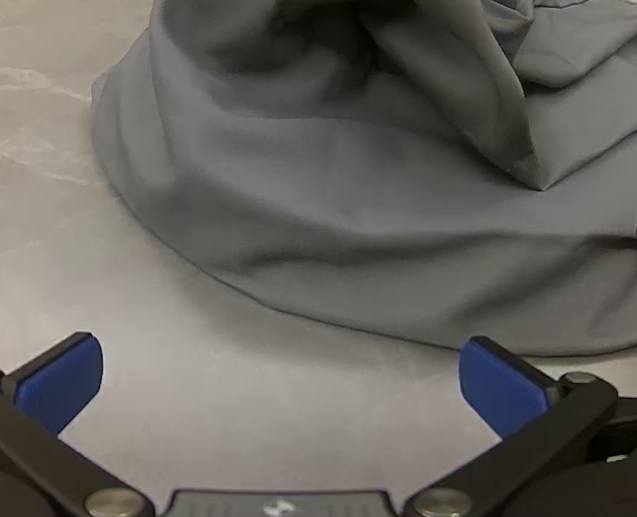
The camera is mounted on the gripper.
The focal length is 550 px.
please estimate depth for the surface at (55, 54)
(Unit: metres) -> Roughly 0.430 metres.
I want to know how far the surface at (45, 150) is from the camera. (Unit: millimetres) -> Roughly 324 millimetres.
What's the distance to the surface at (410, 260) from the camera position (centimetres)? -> Roughly 21.6 centimetres.
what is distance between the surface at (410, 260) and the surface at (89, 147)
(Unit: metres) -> Roughly 0.221 metres.
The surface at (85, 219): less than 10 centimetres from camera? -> No.
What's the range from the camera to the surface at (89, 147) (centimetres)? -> Roughly 32.4 centimetres.
